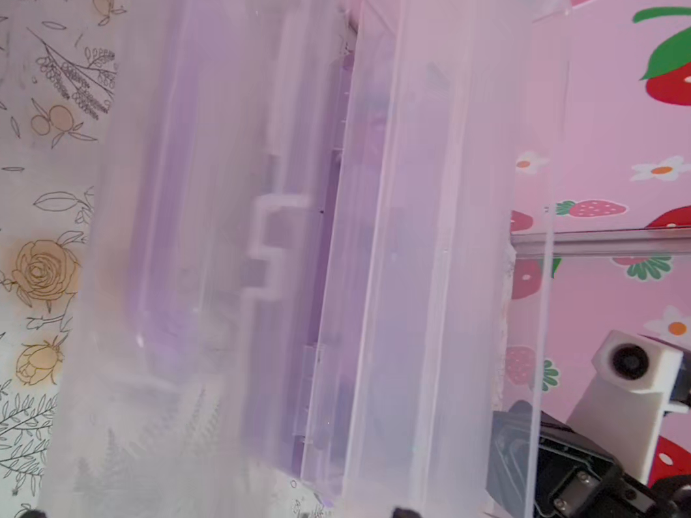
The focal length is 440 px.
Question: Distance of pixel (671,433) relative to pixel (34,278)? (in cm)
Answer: 87.0 cm

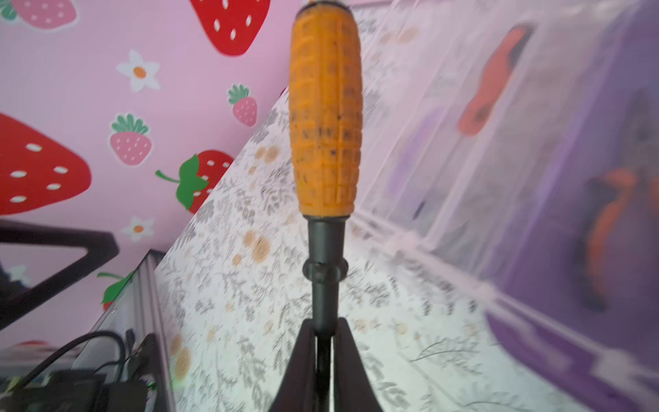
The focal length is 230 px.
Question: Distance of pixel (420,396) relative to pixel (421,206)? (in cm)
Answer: 16.3 cm

